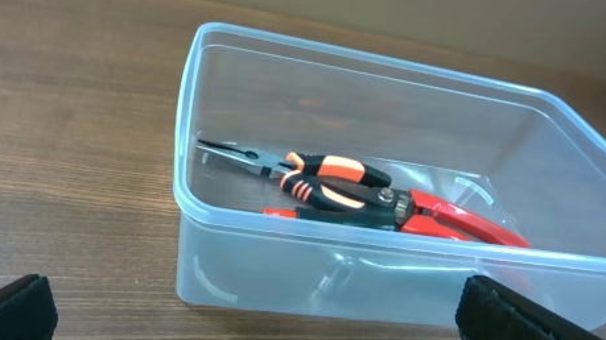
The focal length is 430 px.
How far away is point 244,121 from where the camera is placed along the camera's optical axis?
36.8 cm

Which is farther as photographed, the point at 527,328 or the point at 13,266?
the point at 13,266

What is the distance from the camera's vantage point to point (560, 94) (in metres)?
0.682

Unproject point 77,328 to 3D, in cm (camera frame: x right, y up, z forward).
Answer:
(-12.1, -8.6, 22.3)

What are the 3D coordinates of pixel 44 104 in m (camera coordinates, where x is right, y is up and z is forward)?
(-0.215, 0.054, 0.332)

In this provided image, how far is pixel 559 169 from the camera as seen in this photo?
1.239 ft

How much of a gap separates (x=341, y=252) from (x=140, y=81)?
27.8cm

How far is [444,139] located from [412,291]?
191 mm

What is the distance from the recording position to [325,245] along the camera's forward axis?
0.695 ft

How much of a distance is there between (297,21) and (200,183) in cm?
35.9

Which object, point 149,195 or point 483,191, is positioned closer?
point 149,195

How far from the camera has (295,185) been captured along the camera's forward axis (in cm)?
34.5

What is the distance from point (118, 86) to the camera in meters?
0.378

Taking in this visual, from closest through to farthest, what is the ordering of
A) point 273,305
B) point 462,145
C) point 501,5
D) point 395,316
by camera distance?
point 273,305, point 395,316, point 462,145, point 501,5

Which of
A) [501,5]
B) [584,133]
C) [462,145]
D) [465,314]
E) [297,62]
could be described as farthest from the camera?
[501,5]

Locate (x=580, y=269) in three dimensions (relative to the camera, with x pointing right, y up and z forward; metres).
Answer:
(0.149, -0.053, 0.250)

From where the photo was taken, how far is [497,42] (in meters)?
0.700

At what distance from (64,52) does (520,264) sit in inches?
16.27

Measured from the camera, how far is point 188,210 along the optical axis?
0.188 meters

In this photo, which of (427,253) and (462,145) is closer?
(427,253)

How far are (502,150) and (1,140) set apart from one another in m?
0.429

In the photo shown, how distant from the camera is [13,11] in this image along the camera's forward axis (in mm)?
416

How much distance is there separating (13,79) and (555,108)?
46.1 cm
